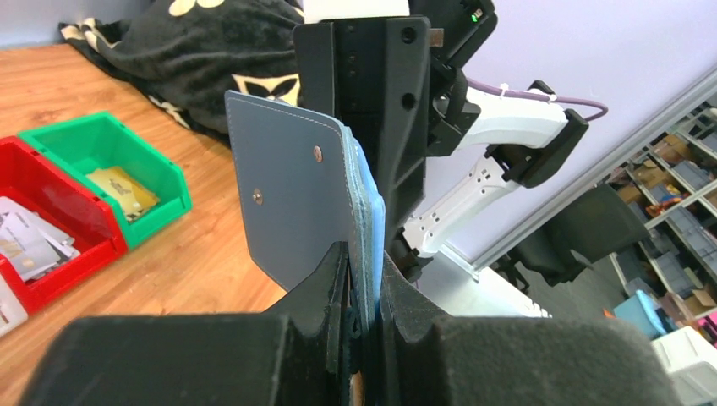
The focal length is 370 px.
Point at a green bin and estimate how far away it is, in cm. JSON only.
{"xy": [88, 143], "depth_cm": 52.7}
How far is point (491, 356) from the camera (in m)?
0.032
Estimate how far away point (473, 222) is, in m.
0.936
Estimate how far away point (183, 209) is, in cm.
55.2
